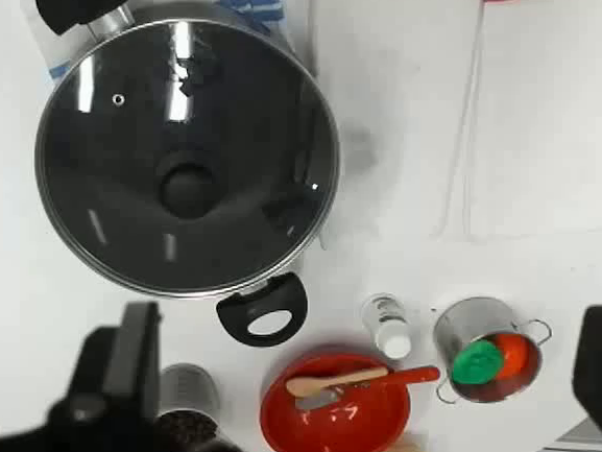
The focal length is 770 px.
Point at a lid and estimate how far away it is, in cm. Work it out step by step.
Position in the image: (185, 151)
Edge pixels: (36, 158), (336, 153)
Size in pixels = √((336 − 36)² + (158 − 153)²) = 300 px
Actual size ≈ 24.2 cm
Depth = focal length × actual size ÷ size in pixels = 770 × 24.2 ÷ 300 = 62.1 cm
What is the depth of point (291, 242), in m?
0.659
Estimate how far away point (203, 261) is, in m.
0.670
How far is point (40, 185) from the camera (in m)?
0.639
